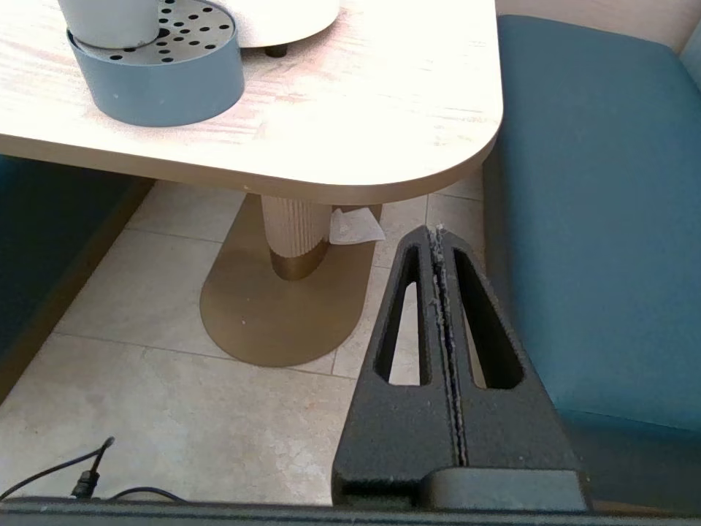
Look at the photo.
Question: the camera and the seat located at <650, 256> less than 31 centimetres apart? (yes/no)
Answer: no

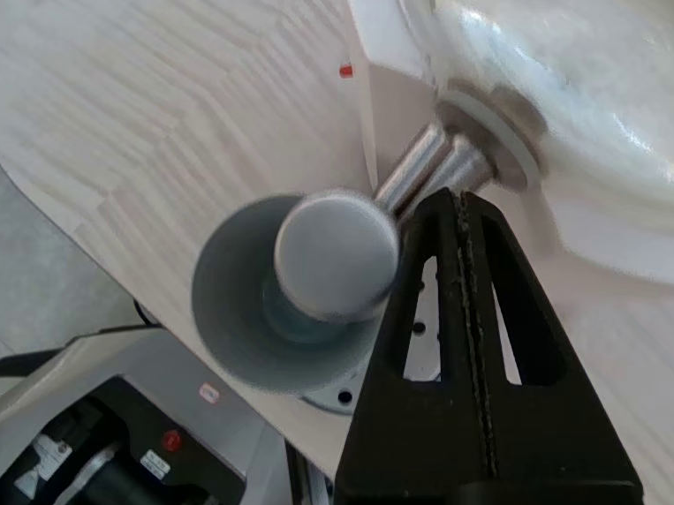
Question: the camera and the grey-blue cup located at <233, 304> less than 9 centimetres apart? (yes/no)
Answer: no

